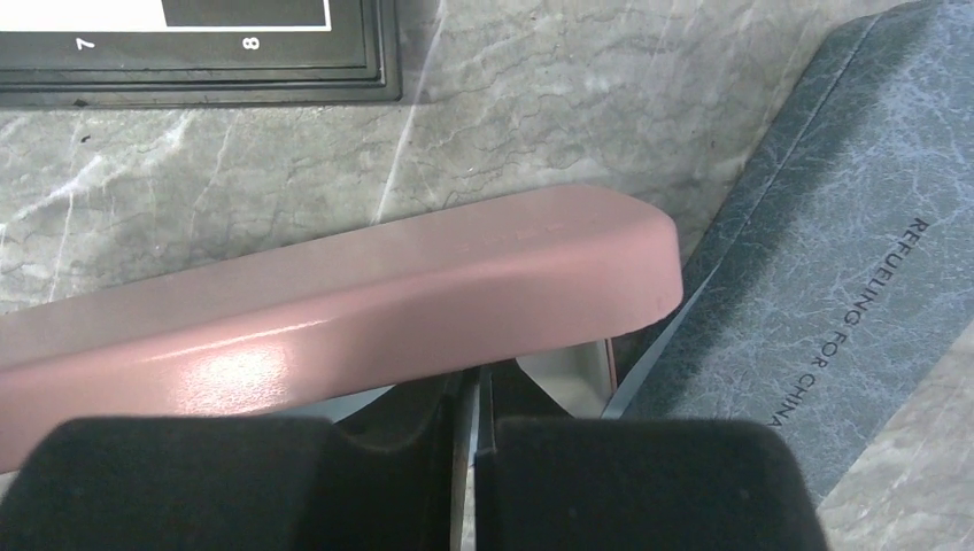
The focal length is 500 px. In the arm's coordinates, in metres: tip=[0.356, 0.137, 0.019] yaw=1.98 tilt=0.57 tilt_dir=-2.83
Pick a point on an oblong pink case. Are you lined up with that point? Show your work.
Oblong pink case: pixel (528, 272)
Spot straight below the gripper: (476, 319)
Gap right in the picture ~ 0.007 m
Gap up in the picture ~ 0.041 m
Picture right, in the arm's axes = (cos(yaw), sin(yaw)) = (cos(1.98), sin(1.98)) = (-0.398, 0.917)
Picture up, in the arm's axes = (-sin(yaw), cos(yaw)) = (-0.917, -0.398)
Move = gap right * picture right + gap up * picture up = 0.007 * (-0.398, 0.917) + 0.041 * (-0.917, -0.398) = (-0.040, -0.010) m
New position = tip + move = (0.356, 0.137) + (-0.040, -0.010) = (0.316, 0.127) m
Length of the move = sqrt((-0.040)**2 + (-0.010)**2) = 0.041 m
Lined up (within 0.02 m)? 0.041 >= 0.02, so no
